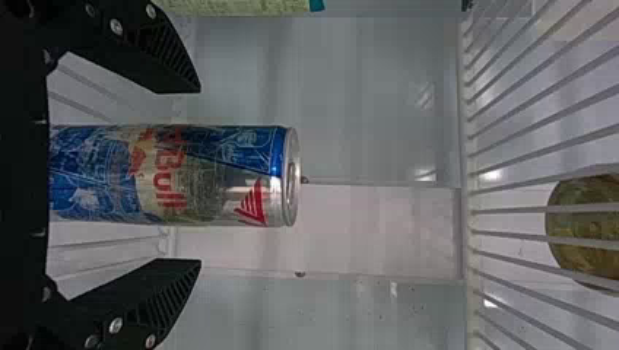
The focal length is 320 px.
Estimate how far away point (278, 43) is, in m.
0.33
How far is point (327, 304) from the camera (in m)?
0.29
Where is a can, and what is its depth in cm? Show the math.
Location: (190, 175)
Endpoints: (174, 223), (175, 125)
Span in pixels = sqrt((175 - 174)^2 + (223 - 125)^2) = 98 px
Actual span: about 4.7 cm
Depth = focal length * actual span / span in pixels = 320 * 4.7 / 98 = 15.3 cm
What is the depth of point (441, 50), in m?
0.32
